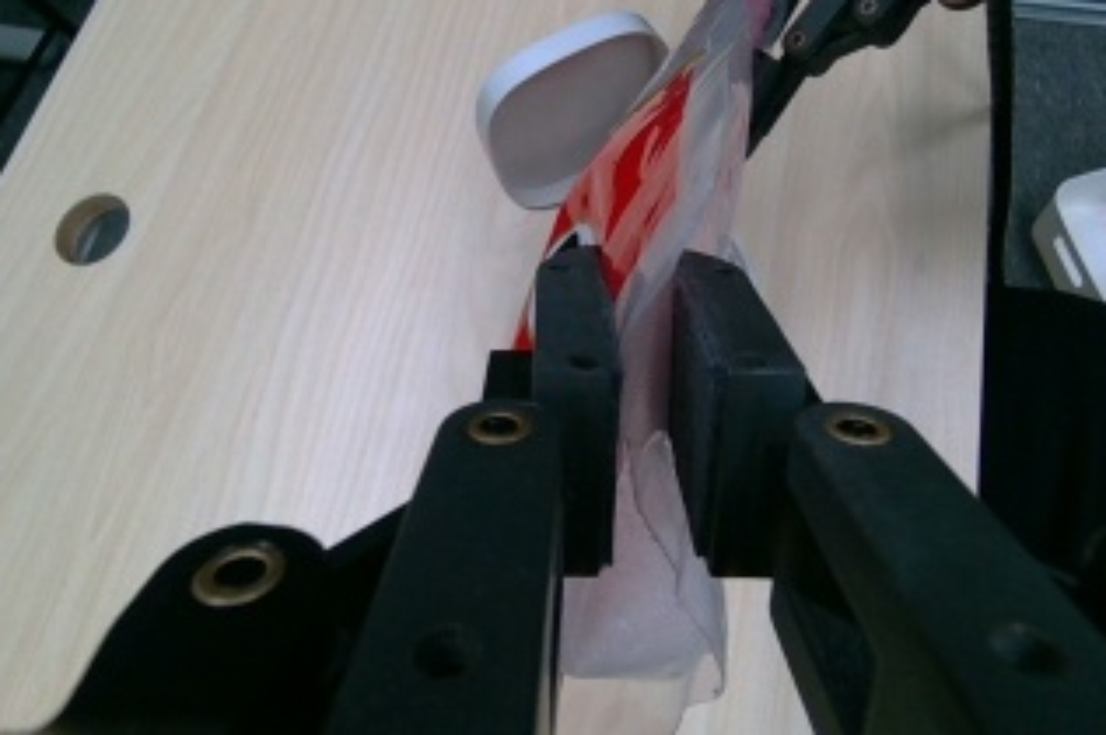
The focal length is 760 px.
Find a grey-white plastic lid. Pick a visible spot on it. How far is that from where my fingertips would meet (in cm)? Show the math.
Where the fingertips would meet: pixel (651, 328), depth ≈ 11.2 cm
Grey-white plastic lid: pixel (554, 96), depth ≈ 26.9 cm
Ahead = object depth − fingertip depth = 26.9 − 11.2 = 15.7 cm
Right of the fingertips ≈ -2.0 cm
Down from the fingertips ≈ -8.0 cm
Straight-line distance = √(ahead² + right² + down²) = √(15.7² + (-2.0)² + (-8.0)²) = 17.7 cm
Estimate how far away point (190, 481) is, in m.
0.40
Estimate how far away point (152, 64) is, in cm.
51.2
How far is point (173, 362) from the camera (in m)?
0.43
